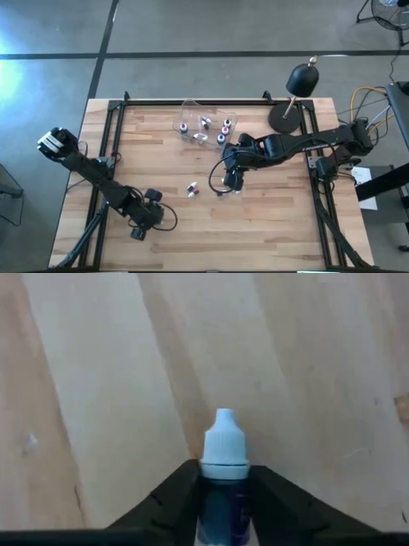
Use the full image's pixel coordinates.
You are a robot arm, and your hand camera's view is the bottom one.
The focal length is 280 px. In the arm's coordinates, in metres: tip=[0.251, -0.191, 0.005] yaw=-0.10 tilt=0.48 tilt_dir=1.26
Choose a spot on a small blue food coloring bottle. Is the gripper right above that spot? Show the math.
Small blue food coloring bottle: pixel (222, 493)
Going straight down, the gripper lands at: (224, 475)
Offset right in the image ≈ -0.003 m
Offset up in the image ≈ -0.005 m
Image right, in the arm's axes = (cos(yaw), sin(yaw)) = (cos(-0.10), sin(-0.10)) = (0.995, -0.100)
Image up, in the arm's axes = (-sin(yaw), cos(yaw)) = (0.100, 0.995)
Move = offset right · image right + offset up · image up = -0.003 · (0.995, -0.100) + (-0.005) · (0.100, 0.995) = (-0.003, -0.005) m
New position = tip + move = (0.251, -0.191) + (-0.003, -0.005) = (0.248, -0.196) m
Length of the move = √((-0.003)² + (-0.005)²) = 0.006 m
Lined up (within 0.02 m)? 0.006 < 0.02, so yes
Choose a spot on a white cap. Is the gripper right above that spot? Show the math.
White cap: pixel (224, 443)
Going straight down, the gripper lands at: (224, 475)
Offset right in the image ≈ -0.002 m
Offset up in the image ≈ 0.012 m
Image right, in the arm's axes = (cos(yaw), sin(yaw)) = (cos(-0.10), sin(-0.10)) = (0.995, -0.100)
Image up, in the arm's axes = (-sin(yaw), cos(yaw)) = (0.100, 0.995)
Move = offset right · image right + offset up · image up = -0.002 · (0.995, -0.100) + 0.012 · (0.100, 0.995) = (-0.001, 0.012) m
New position = tip + move = (0.251, -0.191) + (-0.001, 0.012) = (0.250, -0.179) m
Length of the move = √((-0.001)² + 0.012²) = 0.012 m
Lined up (within 0.02 m)? 0.012 < 0.02, so yes
